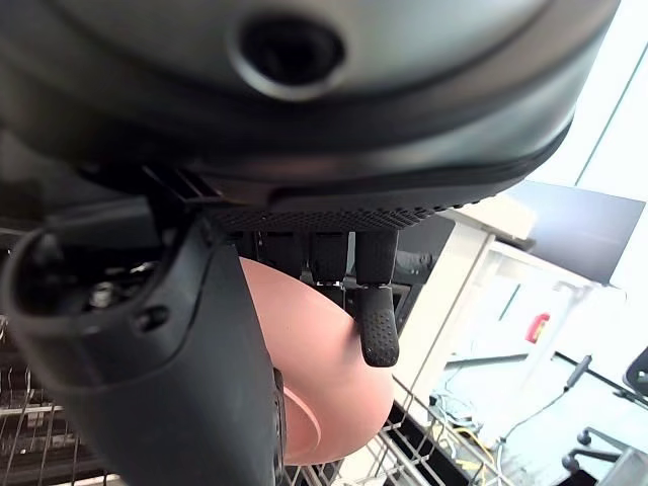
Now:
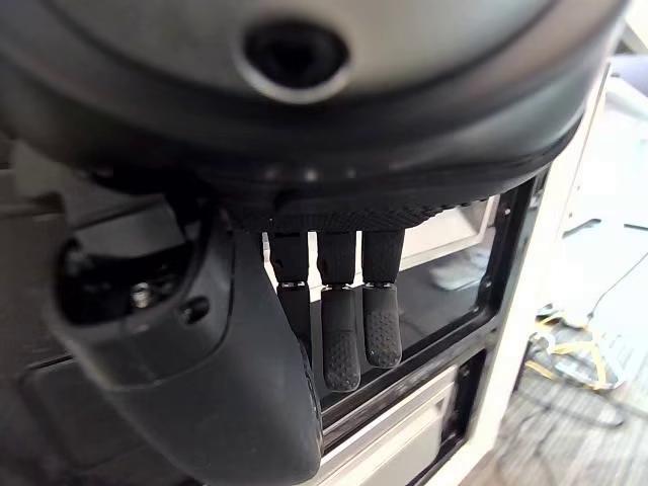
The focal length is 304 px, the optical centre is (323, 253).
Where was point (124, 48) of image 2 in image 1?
on the gripper
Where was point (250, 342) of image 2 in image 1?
on the gripper
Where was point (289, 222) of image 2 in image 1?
on the gripper
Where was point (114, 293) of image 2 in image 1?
on the gripper
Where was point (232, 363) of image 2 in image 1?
on the gripper
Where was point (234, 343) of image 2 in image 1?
on the gripper
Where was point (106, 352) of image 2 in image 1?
on the gripper
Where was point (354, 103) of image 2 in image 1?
on the gripper
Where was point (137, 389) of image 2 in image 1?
on the gripper
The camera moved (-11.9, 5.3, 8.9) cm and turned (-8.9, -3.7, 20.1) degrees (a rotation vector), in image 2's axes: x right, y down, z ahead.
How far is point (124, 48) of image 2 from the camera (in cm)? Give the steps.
Same point in image 1: it moves with the camera, so can't triangulate
Depth by eye ≈ 3.9 cm
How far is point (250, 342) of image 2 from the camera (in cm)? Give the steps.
Same point in image 1: it moves with the camera, so can't triangulate
Depth by eye ≈ 6.4 cm
